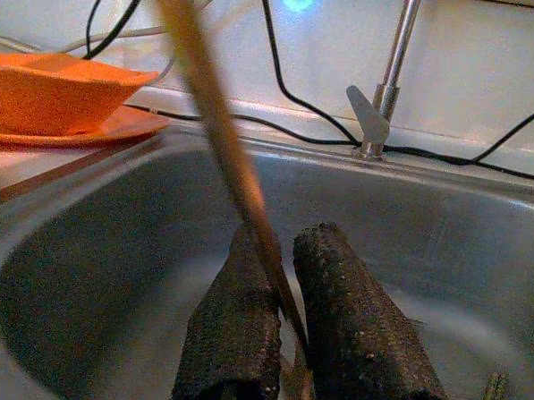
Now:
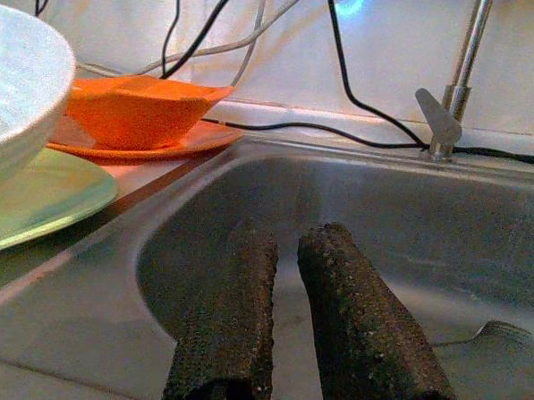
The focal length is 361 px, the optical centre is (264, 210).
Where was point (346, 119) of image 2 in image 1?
[280, 113]
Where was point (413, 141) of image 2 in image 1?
[346, 138]
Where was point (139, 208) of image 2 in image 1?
[30, 199]
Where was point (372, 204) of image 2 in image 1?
[304, 199]
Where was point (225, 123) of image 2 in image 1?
[157, 112]
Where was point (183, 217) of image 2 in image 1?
[88, 210]
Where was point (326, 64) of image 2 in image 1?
[262, 56]
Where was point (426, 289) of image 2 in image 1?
hidden
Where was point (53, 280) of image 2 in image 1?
out of view
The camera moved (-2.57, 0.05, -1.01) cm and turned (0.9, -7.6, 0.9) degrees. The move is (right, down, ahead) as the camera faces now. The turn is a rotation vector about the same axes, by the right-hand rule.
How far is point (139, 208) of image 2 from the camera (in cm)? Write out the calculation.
In image 1: (30, 199)
Lens distortion: small
Corrected for the turn = (30, 199) rotated by (-0.9, 7.6, -0.9) degrees = (93, 208)
Shift in x = 93 − 139 = -46 px
Pixels from centre = 93 − 264 = -171 px
Depth = (focal length × move right − pixels from centre × move ahead) ÷ shift = (361 × (-2.57) − (-171) × (-1.01)) ÷ (-46) = (-927.77 − 172.71) ÷ (-46) = -1100.48 ÷ (-46) = 23.9 cm
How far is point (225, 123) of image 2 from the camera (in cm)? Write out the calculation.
In image 1: (157, 112)
Lens distortion: small
Corrected for the turn = (157, 112) rotated by (-0.9, 7.6, -0.9) degrees = (206, 122)
Shift in x = 206 − 225 = -19 px
Pixels from centre = 206 − 264 = -58 px
Depth = (focal length × move right − pixels from centre × move ahead) ÷ shift = (361 × (-2.57) − (-58) × (-1.01)) ÷ (-19) = (-927.77 − 58.58) ÷ (-19) = -986.35 ÷ (-19) = 51.9 cm
